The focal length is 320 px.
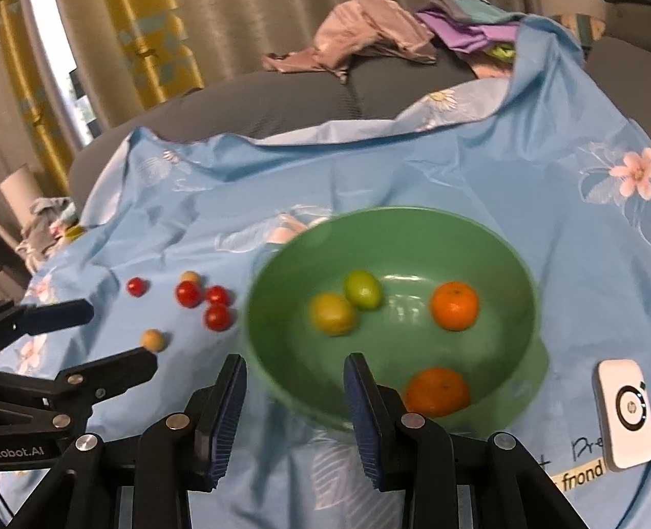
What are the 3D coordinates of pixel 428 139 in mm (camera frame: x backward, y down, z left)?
(-548, -238, -200)

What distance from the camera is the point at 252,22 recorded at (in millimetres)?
816

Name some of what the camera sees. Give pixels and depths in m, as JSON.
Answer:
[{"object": "tan fruit", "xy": [153, 340], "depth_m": 0.292}, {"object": "cloth", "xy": [504, 144], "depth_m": 0.492}]

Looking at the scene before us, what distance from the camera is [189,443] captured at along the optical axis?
0.07 meters

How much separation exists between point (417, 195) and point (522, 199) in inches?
6.55

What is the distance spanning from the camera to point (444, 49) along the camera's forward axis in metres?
0.54

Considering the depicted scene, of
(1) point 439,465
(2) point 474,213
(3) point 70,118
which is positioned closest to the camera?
(1) point 439,465

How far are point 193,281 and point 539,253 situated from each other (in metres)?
0.41

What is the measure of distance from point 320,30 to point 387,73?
18.1 cm

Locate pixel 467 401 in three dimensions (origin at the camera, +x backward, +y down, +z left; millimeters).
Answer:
(-174, 86, -93)

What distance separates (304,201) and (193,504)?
0.41 meters

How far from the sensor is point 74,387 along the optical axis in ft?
0.29

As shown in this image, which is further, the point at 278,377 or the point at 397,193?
the point at 397,193

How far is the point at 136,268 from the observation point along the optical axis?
40.2 centimetres

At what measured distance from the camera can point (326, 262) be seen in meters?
0.29

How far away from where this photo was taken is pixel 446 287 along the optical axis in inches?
10.02

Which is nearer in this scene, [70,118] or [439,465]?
[439,465]

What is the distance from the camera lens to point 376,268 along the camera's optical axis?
305mm
